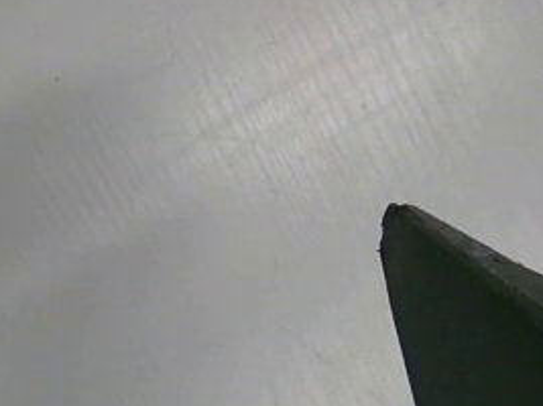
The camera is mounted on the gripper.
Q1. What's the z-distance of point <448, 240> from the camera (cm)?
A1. 12.7 centimetres

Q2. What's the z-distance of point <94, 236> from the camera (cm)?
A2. 28.0 centimetres

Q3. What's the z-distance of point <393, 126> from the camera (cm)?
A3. 29.3 centimetres

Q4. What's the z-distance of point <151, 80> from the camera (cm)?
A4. 27.9 centimetres

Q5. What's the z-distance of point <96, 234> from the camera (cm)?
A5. 28.0 centimetres

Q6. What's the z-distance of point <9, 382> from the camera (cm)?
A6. 27.9 centimetres

